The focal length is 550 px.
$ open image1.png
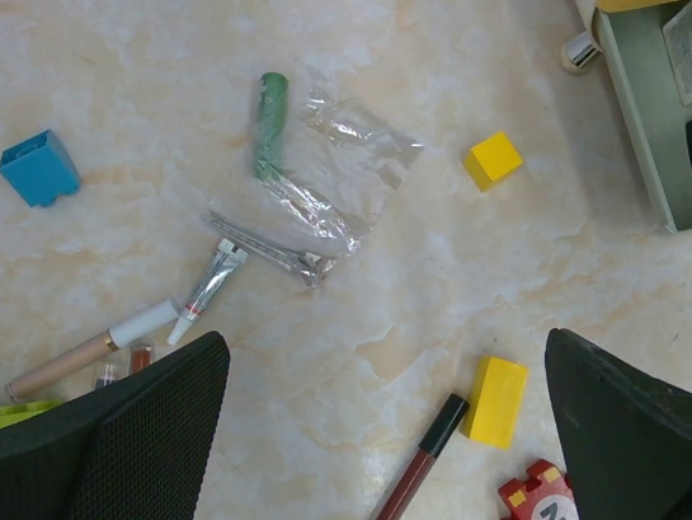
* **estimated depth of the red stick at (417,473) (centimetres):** 31.8
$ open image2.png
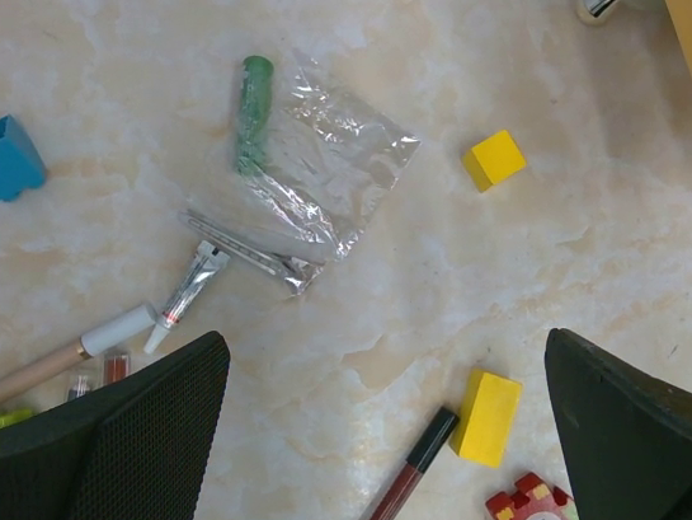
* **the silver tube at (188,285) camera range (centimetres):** 32.0
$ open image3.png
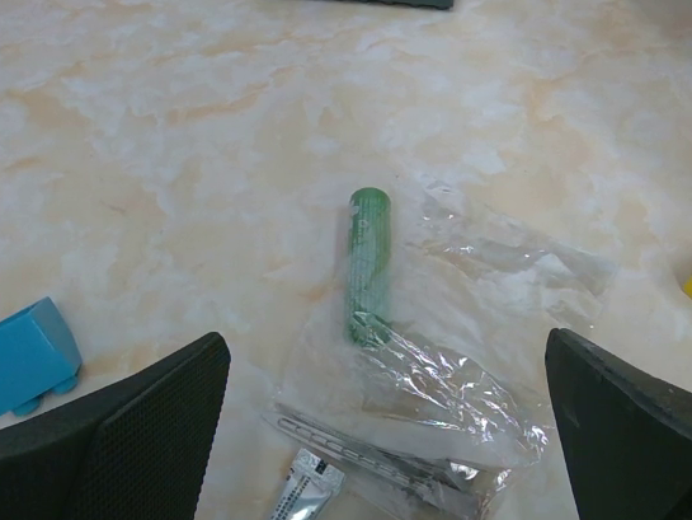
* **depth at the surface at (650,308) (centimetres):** 21.0
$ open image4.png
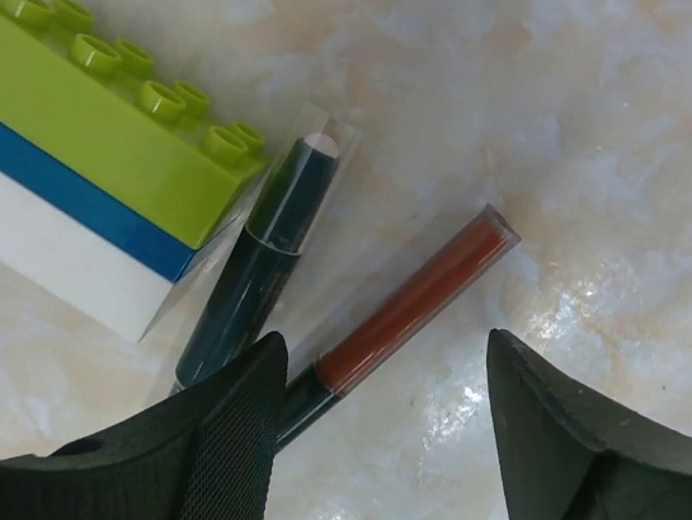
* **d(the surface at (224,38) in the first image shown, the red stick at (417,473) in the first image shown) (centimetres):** 30.9
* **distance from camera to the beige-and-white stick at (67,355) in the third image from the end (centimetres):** 31.3
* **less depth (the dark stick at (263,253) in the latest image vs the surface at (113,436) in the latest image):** surface at (113,436) in the latest image
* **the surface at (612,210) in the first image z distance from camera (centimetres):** 36.1
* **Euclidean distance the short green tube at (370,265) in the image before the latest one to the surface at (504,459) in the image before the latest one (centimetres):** 8.8
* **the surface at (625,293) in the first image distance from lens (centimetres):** 35.0
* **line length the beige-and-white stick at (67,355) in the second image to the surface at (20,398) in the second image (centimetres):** 4.0
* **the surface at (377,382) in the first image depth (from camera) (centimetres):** 33.9
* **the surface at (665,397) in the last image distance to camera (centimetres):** 15.6
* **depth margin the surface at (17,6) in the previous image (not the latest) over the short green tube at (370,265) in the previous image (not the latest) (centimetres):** 16.0
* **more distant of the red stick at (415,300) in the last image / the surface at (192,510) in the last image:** red stick at (415,300) in the last image
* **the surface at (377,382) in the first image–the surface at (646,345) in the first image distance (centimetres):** 17.8
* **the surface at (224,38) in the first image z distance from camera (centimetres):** 38.1
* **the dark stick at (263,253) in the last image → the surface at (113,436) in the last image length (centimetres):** 6.6
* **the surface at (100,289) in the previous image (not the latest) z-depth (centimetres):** 25.0
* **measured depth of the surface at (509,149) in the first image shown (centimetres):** 34.1
